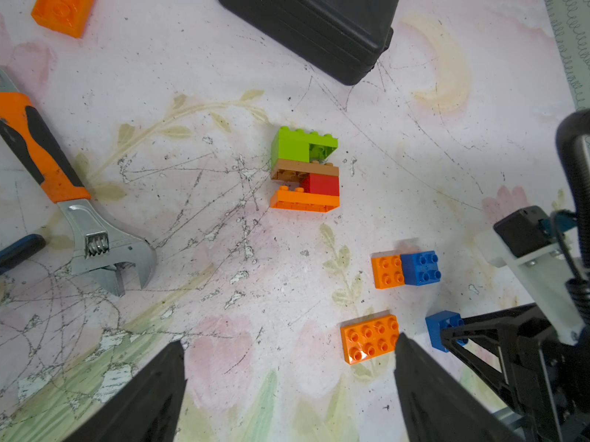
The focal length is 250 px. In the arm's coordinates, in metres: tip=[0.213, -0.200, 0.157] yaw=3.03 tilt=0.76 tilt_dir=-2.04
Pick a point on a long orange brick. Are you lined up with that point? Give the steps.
Long orange brick: pixel (369, 339)
Spot straight below the gripper: (241, 310)
Gap right in the image ~ 0.128 m
Gap up in the image ~ -0.030 m
Image right, in the arm's axes = (cos(yaw), sin(yaw)) = (cos(3.03), sin(3.03)) = (-0.994, 0.111)
Image up, in the arm's axes = (-sin(yaw), cos(yaw)) = (-0.111, -0.994)
Move = gap right * image right + gap up * image up = 0.128 * (-0.994, 0.111) + (-0.030) * (-0.111, -0.994) = (-0.124, 0.044) m
Target = tip + move = (0.213, -0.200) + (-0.124, 0.044) = (0.089, -0.156) m
Distance to move = sqrt((-0.124)**2 + 0.044**2) = 0.132 m
Lined up (within 0.02 m)? 0.132 >= 0.02, so no
